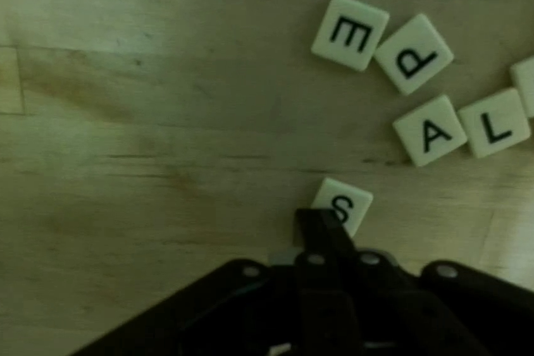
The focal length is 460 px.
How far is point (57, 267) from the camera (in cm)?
19.0
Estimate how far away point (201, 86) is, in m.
0.159
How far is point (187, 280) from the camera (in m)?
0.189
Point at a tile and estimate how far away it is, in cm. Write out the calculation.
Location: (353, 23)
Opposite edges: (322, 21), (378, 44)
Apparent size = √((378 - 322)² + (44 - 21)²) = 61 px
Physical size ≈ 1.9 cm
Distance = focal length · physical size / apparent size = 460 · 1.9 / 61 = 14.3 cm
